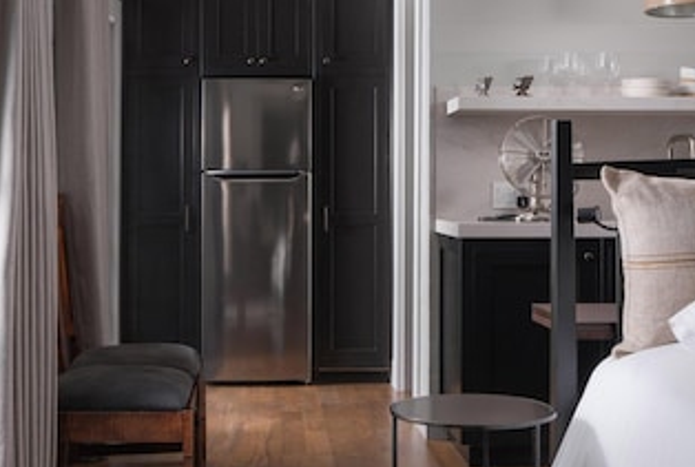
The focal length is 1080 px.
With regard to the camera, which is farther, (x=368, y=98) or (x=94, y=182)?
(x=368, y=98)

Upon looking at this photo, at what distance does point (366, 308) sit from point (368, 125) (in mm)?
1035

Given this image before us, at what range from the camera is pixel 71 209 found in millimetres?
4187

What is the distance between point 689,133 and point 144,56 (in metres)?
2.89

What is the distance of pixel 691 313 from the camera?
2.34m

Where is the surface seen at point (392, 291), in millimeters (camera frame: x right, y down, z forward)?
(248, 321, 6097)

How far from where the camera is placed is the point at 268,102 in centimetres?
596

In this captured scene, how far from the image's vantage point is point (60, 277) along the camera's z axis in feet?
13.4

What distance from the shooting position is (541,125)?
4871 millimetres

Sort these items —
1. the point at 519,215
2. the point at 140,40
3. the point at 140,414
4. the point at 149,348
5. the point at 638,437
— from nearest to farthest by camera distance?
the point at 638,437, the point at 140,414, the point at 149,348, the point at 519,215, the point at 140,40

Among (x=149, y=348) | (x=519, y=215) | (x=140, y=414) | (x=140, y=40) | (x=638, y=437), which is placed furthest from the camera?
(x=140, y=40)

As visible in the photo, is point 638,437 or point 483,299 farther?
point 483,299

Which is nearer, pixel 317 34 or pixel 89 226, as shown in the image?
pixel 89 226

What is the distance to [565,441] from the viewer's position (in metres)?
2.50

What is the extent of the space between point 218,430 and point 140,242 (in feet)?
5.05

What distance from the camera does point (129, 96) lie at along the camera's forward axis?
5978mm

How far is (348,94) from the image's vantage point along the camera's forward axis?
6081 millimetres

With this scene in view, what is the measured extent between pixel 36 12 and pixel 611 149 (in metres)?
2.81

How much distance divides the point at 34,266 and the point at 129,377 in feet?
1.47

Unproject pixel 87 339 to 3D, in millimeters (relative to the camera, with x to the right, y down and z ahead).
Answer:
(-1007, 412, 4121)

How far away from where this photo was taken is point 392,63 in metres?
6.08

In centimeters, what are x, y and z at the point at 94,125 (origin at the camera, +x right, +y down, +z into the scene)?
(-104, -44, 434)

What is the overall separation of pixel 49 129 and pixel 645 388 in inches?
76.1
